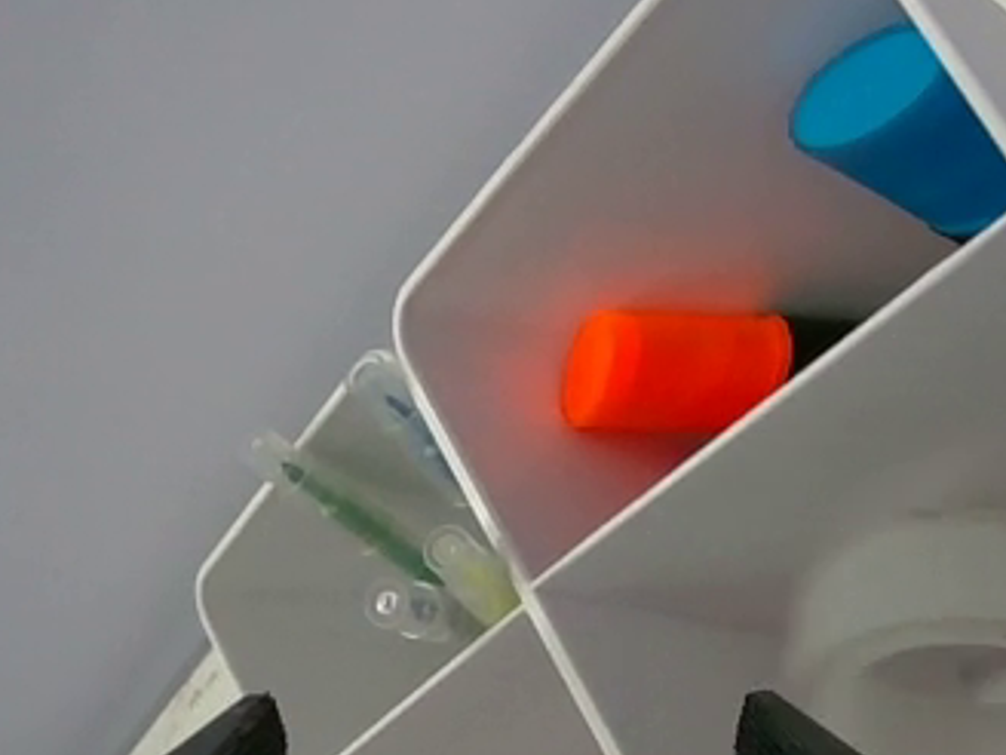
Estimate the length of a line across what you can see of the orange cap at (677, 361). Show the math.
Physical size ≈ 2.0 cm
Opposite edges: (677, 314), (677, 431)
Size in pixels = 431 - 314 = 117 px
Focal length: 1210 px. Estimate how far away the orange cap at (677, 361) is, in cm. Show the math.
Distance from the camera = focal length * physical size / size in pixels = 1210 * 2.0 / 117 = 20.7 cm
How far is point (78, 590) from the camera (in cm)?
63.9
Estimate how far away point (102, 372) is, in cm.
50.8
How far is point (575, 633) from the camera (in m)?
0.190
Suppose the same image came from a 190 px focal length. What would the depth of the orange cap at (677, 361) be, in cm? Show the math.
Distance from the camera = focal length * physical size / size in pixels = 190 * 2.0 / 117 = 3.2 cm
